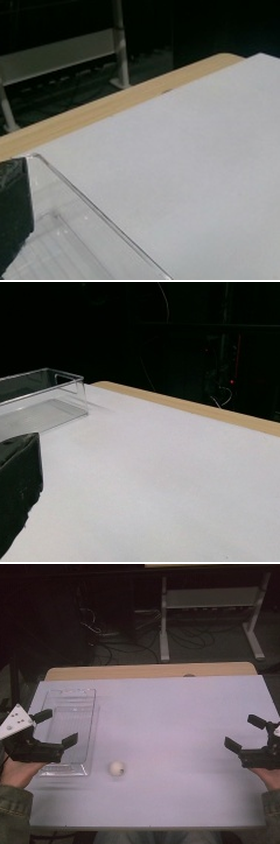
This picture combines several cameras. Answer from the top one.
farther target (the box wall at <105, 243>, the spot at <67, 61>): The spot at <67, 61>
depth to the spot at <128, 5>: 2.33 meters
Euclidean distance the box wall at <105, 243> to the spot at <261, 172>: 0.21 meters
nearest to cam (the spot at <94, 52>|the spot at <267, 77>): The spot at <267, 77>
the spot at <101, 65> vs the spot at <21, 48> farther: The spot at <101, 65>
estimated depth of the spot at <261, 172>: 0.39 meters
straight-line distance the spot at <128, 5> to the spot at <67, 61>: 0.76 meters
